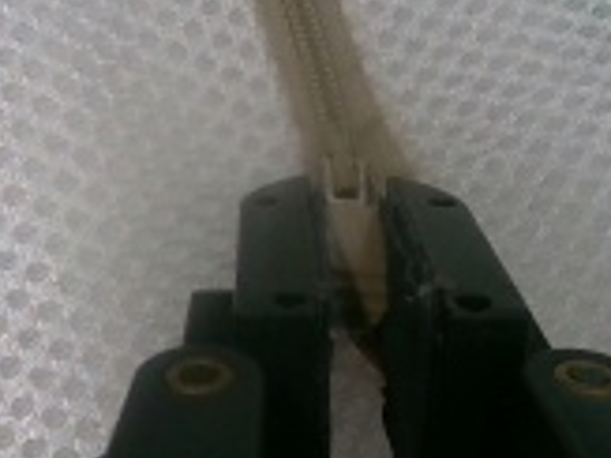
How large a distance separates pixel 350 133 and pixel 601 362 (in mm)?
47

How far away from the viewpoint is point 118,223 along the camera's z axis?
101 millimetres

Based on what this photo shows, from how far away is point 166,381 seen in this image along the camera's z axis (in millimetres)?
70

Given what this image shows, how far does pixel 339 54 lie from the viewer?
0.113 m

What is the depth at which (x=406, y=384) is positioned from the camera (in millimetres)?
83

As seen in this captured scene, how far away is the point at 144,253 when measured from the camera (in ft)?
0.332

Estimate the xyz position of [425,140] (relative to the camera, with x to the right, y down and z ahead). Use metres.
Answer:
(0.016, -0.012, 0.112)

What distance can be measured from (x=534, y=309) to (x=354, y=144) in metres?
0.031

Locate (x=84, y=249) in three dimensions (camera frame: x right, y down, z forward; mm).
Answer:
(-27, 2, 99)

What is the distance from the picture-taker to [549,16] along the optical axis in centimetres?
13.3

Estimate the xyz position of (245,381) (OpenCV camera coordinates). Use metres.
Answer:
(-0.005, 0.013, 0.070)

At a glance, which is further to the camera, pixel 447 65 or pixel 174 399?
pixel 447 65

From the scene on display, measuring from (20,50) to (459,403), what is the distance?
7.7cm

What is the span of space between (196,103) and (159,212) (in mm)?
16

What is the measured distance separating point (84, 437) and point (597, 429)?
0.058 meters

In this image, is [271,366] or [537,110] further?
[537,110]

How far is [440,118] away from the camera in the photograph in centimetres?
11.3

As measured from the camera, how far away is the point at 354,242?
10.0cm

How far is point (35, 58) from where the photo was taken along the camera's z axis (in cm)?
10.8

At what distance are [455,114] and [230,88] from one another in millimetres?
31
